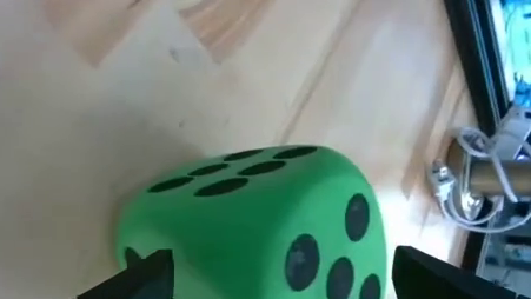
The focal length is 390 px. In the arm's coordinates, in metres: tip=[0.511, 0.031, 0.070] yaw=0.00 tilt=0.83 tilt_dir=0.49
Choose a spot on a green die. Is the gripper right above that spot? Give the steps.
Green die: at (263, 214)
Where the gripper would land: (294, 270)
Error right in the image ≈ -0.006 m
Error up in the image ≈ 0.016 m
Image right, in the arm's axes = (cos(yaw), sin(yaw)) = (cos(0.00), sin(0.00)) = (1.000, 0.000)
Image up, in the arm's axes = (-sin(yaw), cos(yaw)) = (0.000, 1.000)
Move = error right × image right + error up × image up = -0.006 × (1.000, 0.000) + 0.016 × (0.000, 1.000) = (-0.006, 0.016) m
New position = tip + move = (0.511, 0.031) + (-0.006, 0.016) = (0.505, 0.047) m
Distance to move = √((-0.006)² + 0.016²) = 0.017 m
Lined up (within 0.02 m)? 0.017 < 0.02, so yes
